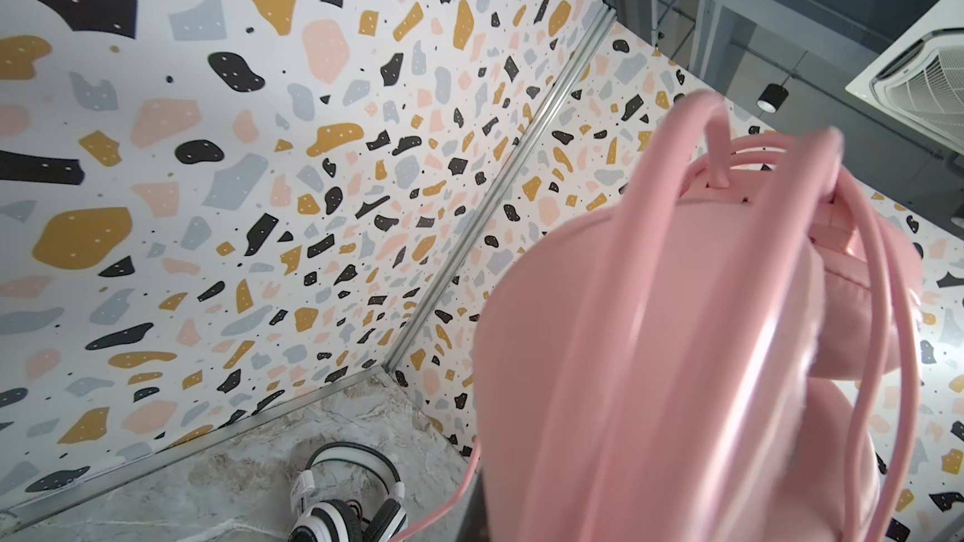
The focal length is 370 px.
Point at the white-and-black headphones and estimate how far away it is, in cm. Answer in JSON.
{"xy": [332, 537], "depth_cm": 48.0}
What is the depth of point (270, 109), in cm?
39.2
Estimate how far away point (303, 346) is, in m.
0.67
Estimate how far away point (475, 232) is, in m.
0.90
